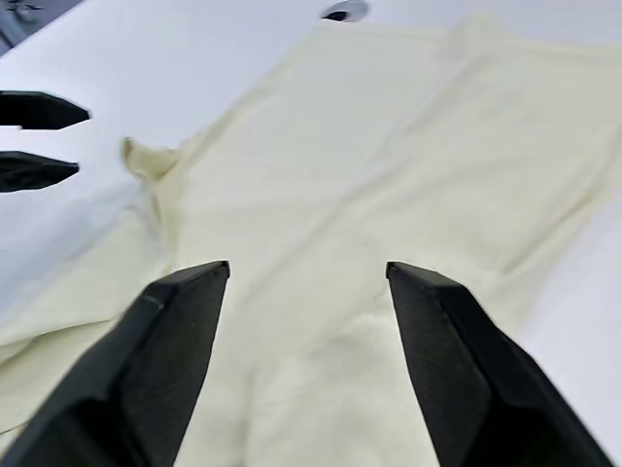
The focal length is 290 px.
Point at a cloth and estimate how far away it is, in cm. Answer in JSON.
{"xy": [457, 153], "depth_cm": 21.4}
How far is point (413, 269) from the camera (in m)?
0.092
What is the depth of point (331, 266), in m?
0.190
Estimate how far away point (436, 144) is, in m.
0.223
